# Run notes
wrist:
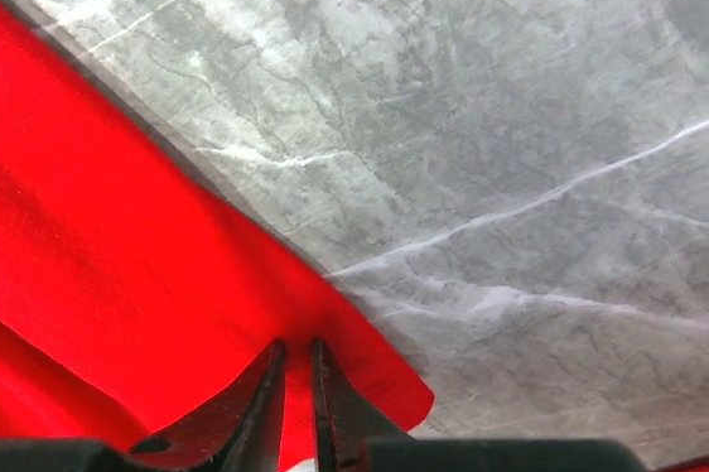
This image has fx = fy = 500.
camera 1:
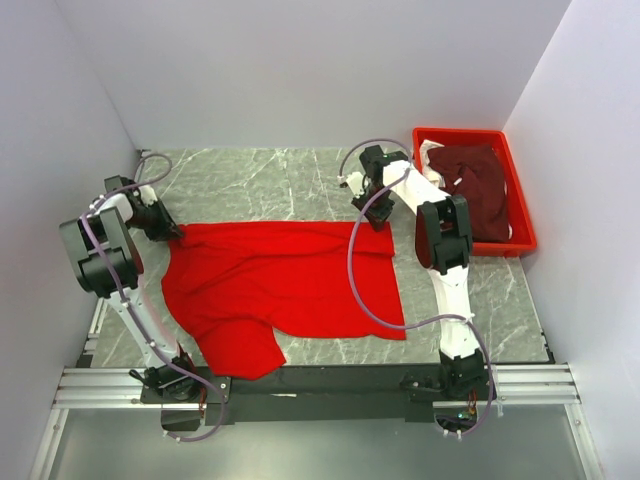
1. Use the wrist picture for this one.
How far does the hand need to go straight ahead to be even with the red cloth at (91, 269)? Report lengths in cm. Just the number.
0.5
